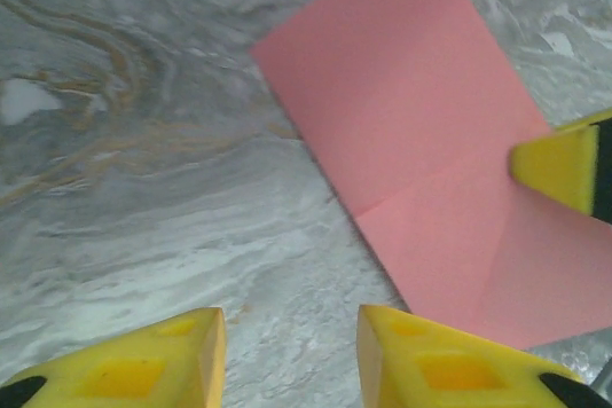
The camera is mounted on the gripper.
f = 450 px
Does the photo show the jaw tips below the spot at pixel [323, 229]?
Yes.

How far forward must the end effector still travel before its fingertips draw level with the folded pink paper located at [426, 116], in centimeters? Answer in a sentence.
The approach-axis offset between the TCP and the folded pink paper located at [426, 116] is 13.4 cm.

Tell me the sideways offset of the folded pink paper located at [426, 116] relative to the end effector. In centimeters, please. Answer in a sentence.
Taken left-right from the claw, the folded pink paper located at [426, 116] is located 6.6 cm right.

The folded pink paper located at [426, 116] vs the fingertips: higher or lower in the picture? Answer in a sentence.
In the picture, the folded pink paper located at [426, 116] appears higher than the fingertips.

